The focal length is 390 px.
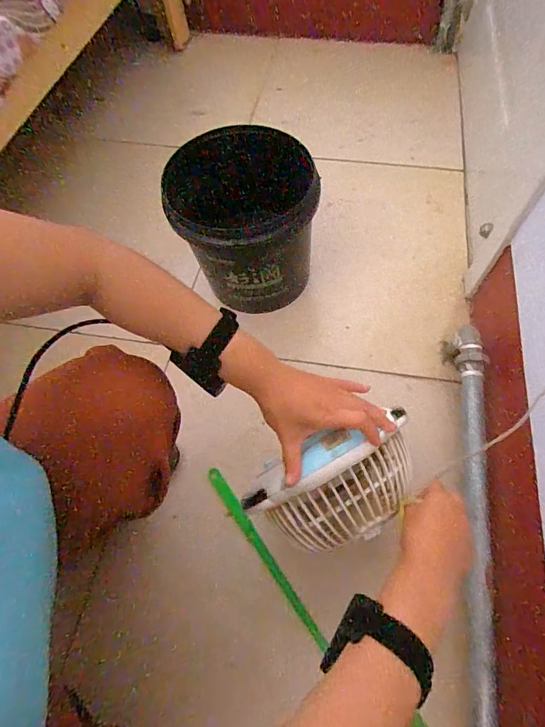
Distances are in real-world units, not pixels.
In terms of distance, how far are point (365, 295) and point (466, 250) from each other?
280 millimetres

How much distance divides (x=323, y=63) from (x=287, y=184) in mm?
966

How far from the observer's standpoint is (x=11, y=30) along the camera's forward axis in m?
0.68

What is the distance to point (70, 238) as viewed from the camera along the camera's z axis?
1.150ft

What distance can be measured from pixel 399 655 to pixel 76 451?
0.39 meters

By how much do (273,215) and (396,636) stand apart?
0.59m

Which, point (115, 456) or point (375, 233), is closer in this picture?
point (115, 456)

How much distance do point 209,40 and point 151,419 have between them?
5.222 ft

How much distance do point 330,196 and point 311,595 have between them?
89.2cm

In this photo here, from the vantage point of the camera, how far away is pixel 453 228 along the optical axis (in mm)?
920

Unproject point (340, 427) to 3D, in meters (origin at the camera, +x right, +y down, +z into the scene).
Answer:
(0.076, 0.067, 0.420)

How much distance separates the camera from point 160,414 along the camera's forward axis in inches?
19.21

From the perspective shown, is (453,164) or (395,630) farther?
(453,164)

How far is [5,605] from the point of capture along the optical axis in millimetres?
289

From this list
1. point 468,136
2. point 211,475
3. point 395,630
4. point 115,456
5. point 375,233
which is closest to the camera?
point 395,630

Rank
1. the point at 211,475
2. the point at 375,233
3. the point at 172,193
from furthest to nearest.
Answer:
the point at 375,233 → the point at 211,475 → the point at 172,193

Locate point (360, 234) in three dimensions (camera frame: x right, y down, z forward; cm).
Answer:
(22.5, -33.0, 94.5)

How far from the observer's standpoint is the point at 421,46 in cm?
118.7

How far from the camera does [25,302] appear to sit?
352 mm

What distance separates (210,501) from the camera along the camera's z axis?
2.329ft

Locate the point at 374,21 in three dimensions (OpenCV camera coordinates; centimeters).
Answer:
(35.0, -117.8, 122.6)

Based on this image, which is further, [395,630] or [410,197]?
[410,197]

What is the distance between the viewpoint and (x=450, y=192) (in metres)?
0.97
